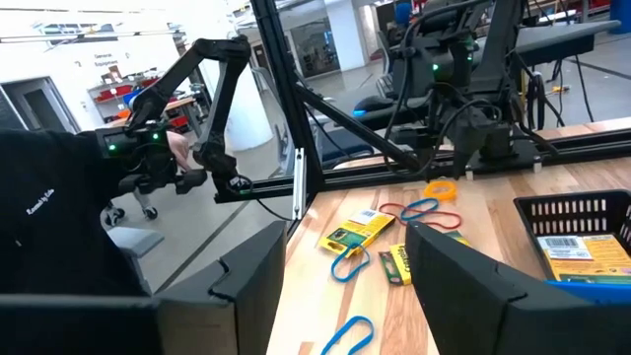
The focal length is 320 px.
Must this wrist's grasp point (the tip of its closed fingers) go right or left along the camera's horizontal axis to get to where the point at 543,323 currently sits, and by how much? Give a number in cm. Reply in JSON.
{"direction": "right", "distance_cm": 2.5}

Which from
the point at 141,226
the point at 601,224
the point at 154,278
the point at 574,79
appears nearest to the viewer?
the point at 601,224

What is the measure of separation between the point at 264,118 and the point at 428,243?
4415 millimetres

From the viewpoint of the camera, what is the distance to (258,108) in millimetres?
4283

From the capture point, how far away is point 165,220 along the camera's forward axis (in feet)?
10.149

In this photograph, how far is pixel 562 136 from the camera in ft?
2.028

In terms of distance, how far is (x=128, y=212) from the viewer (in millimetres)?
3511

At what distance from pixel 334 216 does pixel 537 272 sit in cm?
32.4

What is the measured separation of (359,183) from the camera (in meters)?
0.676

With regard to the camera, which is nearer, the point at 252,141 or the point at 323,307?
the point at 323,307

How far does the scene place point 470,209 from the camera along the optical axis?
49.5 centimetres

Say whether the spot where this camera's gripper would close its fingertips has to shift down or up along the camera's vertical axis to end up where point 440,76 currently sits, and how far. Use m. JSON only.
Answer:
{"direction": "up", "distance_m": 0.153}

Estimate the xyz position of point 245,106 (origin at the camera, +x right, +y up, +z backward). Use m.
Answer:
(-0.907, 0.951, -4.183)

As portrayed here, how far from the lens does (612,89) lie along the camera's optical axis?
305.9cm

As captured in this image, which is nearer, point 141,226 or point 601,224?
point 601,224

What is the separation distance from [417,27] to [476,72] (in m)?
0.152

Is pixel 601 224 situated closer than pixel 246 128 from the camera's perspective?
Yes

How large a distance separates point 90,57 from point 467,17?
577.1cm

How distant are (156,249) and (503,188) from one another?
8.688 ft

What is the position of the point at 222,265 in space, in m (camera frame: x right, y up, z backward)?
(-0.021, -0.020, -0.072)

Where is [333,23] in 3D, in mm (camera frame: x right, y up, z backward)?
(269, 2280, -4674)

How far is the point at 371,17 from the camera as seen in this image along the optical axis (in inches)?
185.53

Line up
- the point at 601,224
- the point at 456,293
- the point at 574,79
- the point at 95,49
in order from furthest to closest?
the point at 95,49 → the point at 574,79 → the point at 601,224 → the point at 456,293

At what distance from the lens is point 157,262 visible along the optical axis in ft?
7.729

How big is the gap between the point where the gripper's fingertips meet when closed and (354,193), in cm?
55.0

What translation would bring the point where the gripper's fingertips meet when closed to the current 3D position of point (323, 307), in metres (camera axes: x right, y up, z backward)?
(0.000, -0.140, -0.286)

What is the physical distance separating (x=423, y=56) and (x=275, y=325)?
385mm
